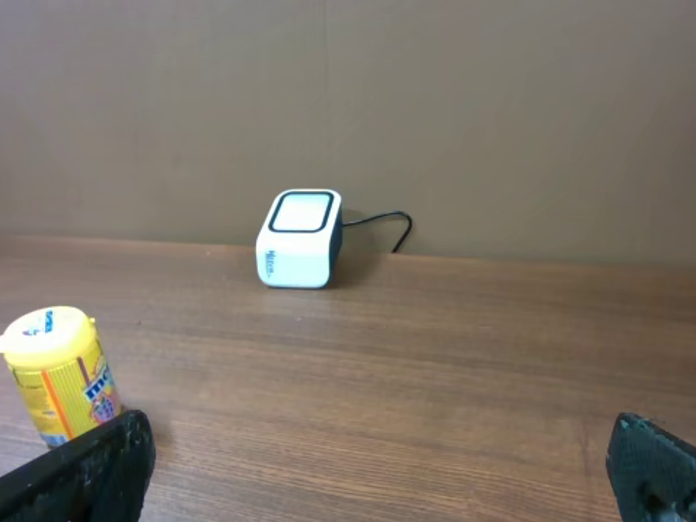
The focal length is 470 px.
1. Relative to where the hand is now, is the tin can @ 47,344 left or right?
left
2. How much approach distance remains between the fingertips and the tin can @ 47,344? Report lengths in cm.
19.0cm
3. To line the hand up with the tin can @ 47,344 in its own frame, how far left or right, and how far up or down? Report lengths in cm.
left 22.6cm, down 11.1cm
